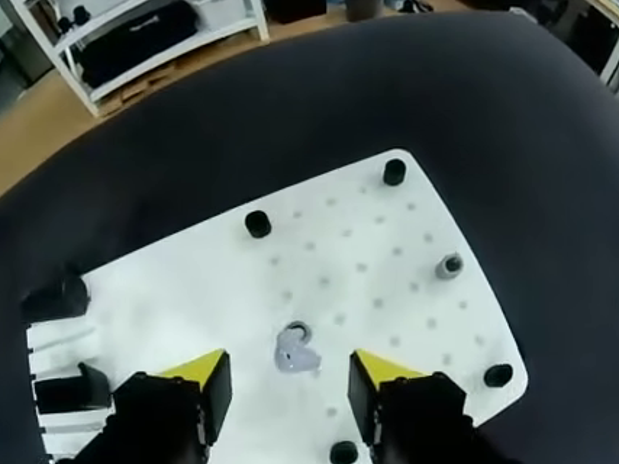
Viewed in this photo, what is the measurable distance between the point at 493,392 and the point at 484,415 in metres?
0.012

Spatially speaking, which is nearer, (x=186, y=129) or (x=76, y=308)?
(x=76, y=308)

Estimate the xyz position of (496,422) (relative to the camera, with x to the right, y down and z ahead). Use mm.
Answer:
(97, 96, 113)

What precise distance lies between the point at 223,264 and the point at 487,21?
0.421 metres

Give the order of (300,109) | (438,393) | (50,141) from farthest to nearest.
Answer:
(50,141) > (300,109) > (438,393)

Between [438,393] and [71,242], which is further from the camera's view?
[71,242]

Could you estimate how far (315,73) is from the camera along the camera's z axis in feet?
0.765

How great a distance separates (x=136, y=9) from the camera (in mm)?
1321

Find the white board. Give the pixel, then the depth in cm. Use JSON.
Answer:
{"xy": [345, 257], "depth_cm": 15.4}

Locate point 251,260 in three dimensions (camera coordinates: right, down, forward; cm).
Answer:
(-3.0, 1.5, 15.9)

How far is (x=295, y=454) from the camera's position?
114 millimetres

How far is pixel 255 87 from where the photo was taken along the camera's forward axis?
233 millimetres

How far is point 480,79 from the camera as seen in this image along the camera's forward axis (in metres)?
0.220

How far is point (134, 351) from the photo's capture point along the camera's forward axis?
0.140 meters

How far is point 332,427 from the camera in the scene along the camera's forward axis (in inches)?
4.67

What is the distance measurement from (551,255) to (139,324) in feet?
0.815

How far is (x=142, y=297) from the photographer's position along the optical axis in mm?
154

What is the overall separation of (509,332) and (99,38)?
7.273ft

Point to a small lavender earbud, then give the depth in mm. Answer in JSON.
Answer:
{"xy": [295, 347], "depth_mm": 107}
